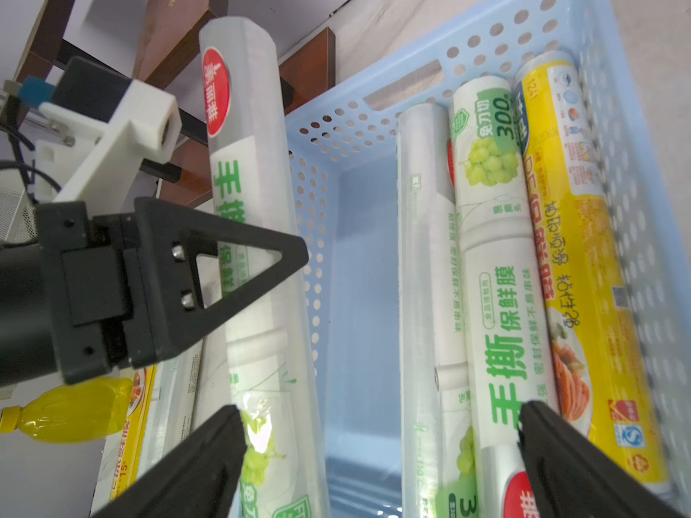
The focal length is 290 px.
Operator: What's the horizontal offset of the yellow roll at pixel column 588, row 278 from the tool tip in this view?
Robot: 11.3 cm to the right.
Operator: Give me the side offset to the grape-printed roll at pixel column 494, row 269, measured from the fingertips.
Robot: 7.0 cm to the right.
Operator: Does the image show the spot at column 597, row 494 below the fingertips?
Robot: Yes.
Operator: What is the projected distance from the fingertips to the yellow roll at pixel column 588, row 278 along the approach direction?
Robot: ~7.3 cm.
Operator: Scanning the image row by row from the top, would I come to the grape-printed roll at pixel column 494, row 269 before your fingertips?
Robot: Yes.
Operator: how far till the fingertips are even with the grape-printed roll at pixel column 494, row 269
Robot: ~9.4 cm.
